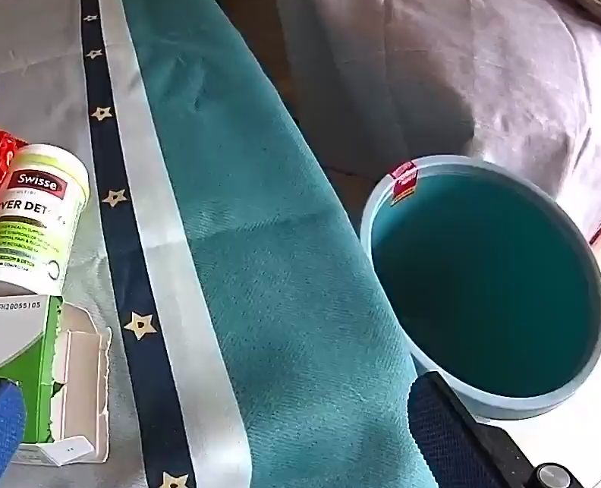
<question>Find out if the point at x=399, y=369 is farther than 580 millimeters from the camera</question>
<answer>No</answer>
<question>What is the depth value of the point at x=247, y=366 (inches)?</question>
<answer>Roughly 8.8 inches</answer>
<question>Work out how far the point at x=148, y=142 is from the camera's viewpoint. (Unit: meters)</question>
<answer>Roughly 0.305 meters</answer>
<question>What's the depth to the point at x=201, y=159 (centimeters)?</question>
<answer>Roughly 29.9 centimeters</answer>
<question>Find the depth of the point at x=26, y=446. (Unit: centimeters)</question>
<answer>Roughly 15.8 centimeters</answer>
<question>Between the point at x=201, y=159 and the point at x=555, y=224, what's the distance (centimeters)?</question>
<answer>Roughly 32.3 centimeters</answer>
